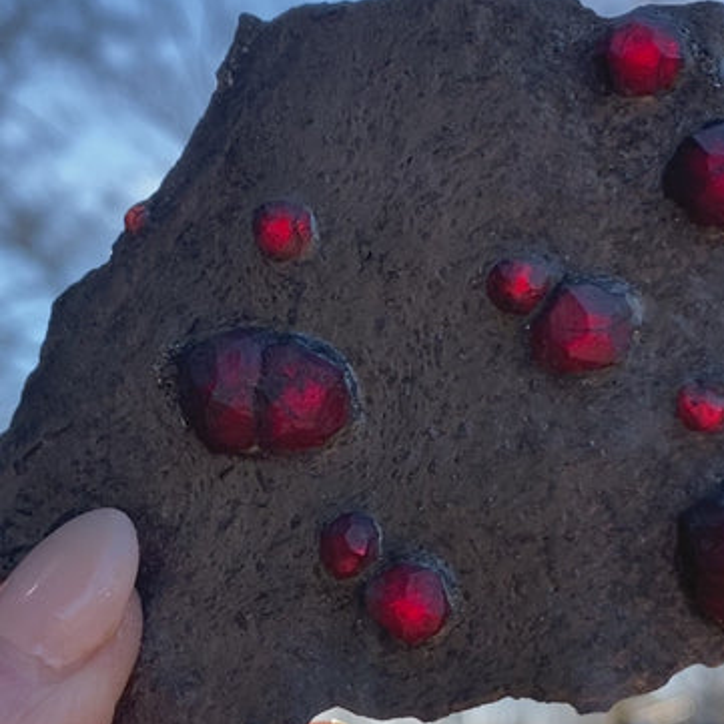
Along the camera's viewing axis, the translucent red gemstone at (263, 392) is 0.25 meters out.
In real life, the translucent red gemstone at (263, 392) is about 0.02 meters long.
